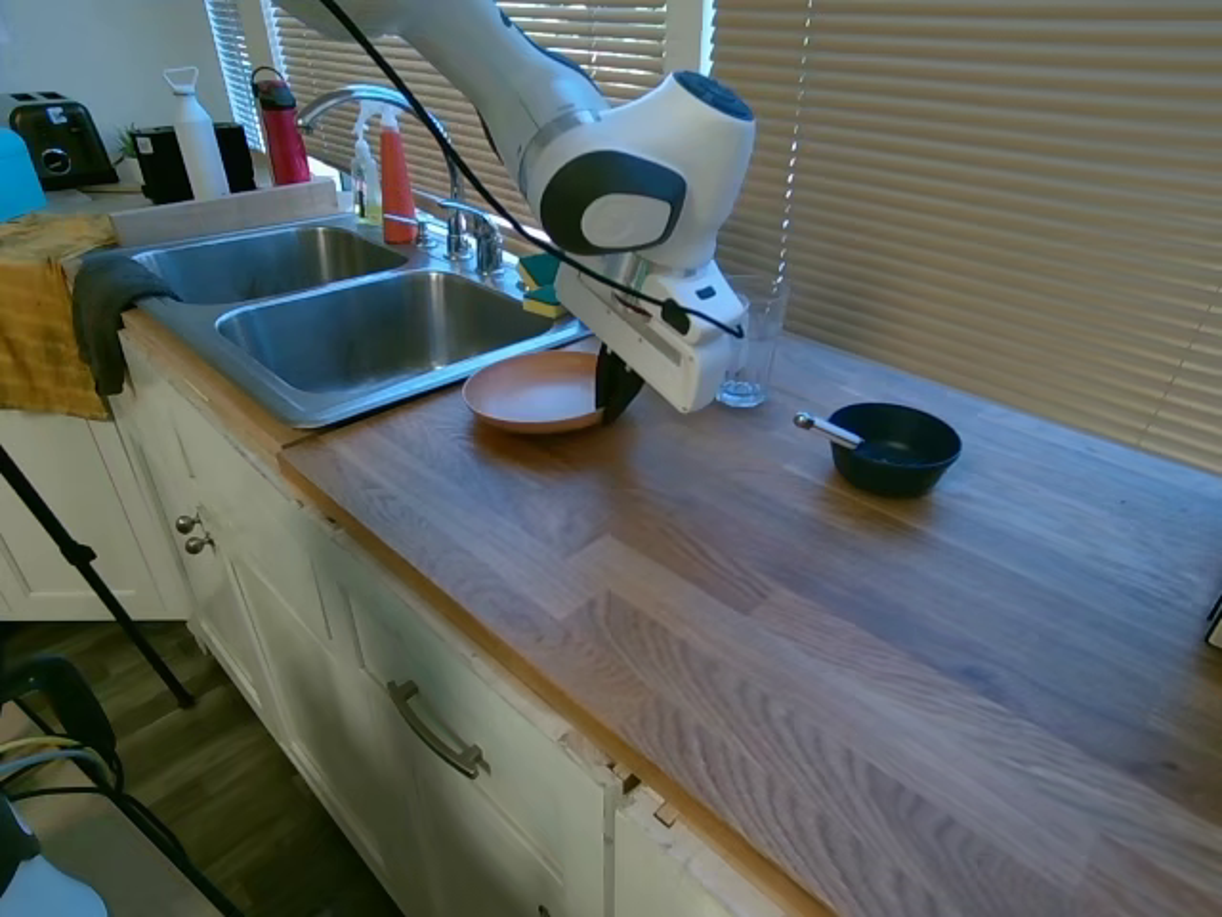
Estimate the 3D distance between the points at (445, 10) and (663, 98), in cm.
15.5
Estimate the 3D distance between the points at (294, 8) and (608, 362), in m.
0.410
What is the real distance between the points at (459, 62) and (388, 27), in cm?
13.1
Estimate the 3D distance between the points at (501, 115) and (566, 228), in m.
0.117
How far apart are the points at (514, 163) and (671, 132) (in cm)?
11.9
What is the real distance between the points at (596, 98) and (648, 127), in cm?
6.1
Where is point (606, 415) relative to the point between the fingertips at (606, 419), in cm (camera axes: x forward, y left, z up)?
-1.9, 0.0, 0.3
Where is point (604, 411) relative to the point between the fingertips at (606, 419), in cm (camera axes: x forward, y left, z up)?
-1.9, 0.2, 0.7
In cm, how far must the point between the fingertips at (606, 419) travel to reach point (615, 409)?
3.4
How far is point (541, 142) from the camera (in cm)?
52.9
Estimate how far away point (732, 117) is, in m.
0.530
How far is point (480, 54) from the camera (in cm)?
53.2
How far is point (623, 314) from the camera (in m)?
0.689
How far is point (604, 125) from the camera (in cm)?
51.9
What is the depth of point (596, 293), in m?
0.703
